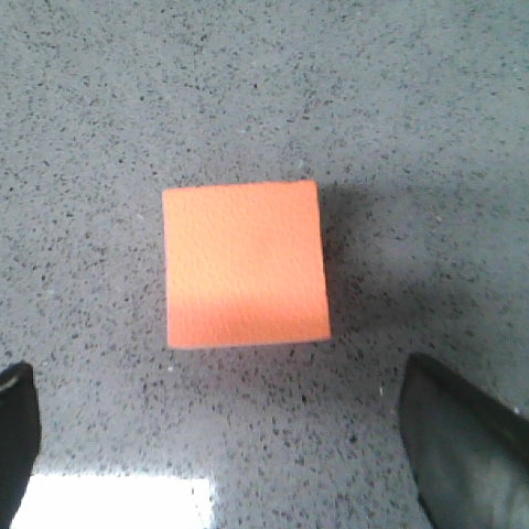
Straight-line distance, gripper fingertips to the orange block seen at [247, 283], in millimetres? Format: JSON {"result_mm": 87}
